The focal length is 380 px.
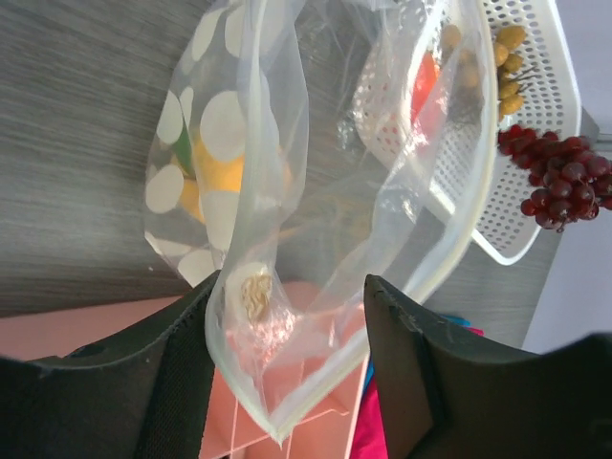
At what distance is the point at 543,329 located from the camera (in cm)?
84.6

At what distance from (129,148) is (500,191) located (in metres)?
0.491

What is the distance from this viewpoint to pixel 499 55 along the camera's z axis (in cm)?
38.5

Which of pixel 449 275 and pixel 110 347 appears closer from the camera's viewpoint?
pixel 110 347

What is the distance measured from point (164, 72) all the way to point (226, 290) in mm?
194

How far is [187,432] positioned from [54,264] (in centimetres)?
20.8

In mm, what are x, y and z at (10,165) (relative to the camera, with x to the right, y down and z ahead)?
(-175, -39, 219)

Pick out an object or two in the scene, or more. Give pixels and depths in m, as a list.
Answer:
- bag [316, 240]: 0.369 m

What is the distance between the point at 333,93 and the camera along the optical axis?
339 mm

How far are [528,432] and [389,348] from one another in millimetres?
59

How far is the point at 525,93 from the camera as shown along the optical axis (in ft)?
1.614

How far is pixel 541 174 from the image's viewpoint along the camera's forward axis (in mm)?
419

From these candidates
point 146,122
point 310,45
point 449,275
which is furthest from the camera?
point 449,275

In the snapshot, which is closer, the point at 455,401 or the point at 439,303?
the point at 455,401

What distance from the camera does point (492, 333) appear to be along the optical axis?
0.723 m

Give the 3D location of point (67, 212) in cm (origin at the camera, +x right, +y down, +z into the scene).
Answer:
(-15.6, -1.2, 24.3)

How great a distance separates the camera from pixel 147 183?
24.2 cm

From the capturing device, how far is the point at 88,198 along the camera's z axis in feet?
0.813
